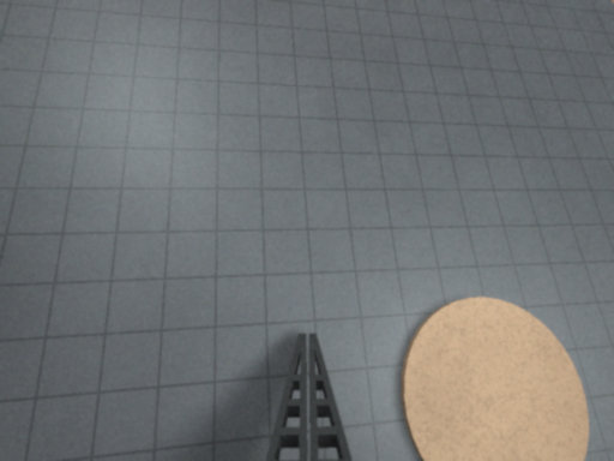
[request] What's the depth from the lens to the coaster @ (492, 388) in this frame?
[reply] roughly 0.163 m
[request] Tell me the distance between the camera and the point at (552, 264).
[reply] roughly 0.195 m
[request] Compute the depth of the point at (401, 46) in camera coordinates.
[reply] roughly 0.233 m
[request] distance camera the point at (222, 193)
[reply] roughly 0.177 m
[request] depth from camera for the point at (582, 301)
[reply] roughly 0.190 m
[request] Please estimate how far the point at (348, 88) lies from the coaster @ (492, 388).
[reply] roughly 0.183 m
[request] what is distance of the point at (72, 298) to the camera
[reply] roughly 0.150 m
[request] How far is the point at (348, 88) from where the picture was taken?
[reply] roughly 0.213 m
